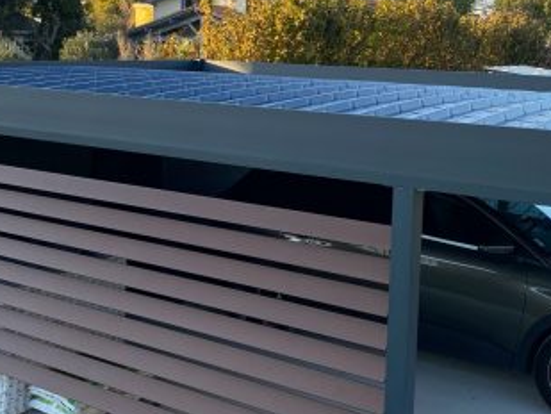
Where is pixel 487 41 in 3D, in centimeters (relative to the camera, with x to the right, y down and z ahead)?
(517, -402, 2002)

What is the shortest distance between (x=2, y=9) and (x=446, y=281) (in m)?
32.2

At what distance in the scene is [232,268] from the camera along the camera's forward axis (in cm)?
438

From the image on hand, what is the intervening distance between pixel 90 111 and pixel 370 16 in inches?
439

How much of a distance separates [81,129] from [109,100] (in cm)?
28

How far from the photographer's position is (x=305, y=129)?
3812 millimetres

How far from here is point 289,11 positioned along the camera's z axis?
13.5 meters

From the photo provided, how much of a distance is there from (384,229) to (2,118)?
2.51m

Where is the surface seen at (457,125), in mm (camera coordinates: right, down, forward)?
(744, -332, 3380)

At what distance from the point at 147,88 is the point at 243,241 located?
1.88 m

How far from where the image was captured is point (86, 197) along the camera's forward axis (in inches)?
193

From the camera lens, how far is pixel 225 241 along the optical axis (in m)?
4.37

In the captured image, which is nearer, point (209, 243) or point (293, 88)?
point (209, 243)

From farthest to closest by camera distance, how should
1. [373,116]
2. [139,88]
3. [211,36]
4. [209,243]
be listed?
[211,36]
[139,88]
[209,243]
[373,116]

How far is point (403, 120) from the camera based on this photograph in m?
3.52

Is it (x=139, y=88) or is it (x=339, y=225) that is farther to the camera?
(x=139, y=88)

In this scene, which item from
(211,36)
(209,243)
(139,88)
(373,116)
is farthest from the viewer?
(211,36)

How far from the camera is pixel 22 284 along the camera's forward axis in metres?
5.31

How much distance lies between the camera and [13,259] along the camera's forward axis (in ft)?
17.8

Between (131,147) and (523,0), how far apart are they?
3005cm

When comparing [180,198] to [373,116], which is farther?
[180,198]

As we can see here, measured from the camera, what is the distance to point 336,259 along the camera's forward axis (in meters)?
4.00

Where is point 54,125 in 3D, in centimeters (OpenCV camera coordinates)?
(-126, -46, 474)
